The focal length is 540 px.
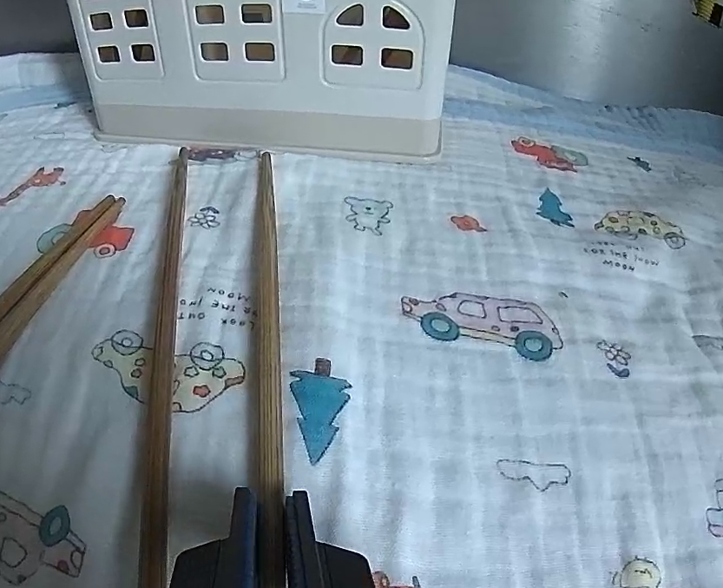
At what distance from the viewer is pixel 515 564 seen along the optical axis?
0.117 m

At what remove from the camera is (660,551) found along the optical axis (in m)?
0.120

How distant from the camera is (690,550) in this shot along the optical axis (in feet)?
0.395

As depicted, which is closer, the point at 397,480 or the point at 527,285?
the point at 397,480

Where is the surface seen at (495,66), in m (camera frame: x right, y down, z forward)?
(0.103, -0.169, 0.363)

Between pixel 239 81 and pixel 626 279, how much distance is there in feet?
0.628

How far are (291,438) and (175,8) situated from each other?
0.198m

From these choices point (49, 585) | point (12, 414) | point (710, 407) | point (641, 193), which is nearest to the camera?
point (49, 585)

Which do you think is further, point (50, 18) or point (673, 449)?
point (50, 18)

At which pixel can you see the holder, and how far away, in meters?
[265, 16], 0.212 meters

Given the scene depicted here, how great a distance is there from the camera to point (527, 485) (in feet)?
0.441

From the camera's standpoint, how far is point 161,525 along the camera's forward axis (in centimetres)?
11.4

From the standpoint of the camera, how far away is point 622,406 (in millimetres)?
157

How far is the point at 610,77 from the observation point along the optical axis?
360 mm

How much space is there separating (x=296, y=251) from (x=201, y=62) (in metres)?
0.113

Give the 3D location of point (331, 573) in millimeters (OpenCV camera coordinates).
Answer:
(-4, 50, 87)

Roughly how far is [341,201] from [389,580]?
0.512 ft

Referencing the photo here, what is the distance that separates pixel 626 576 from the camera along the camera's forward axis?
11.5cm
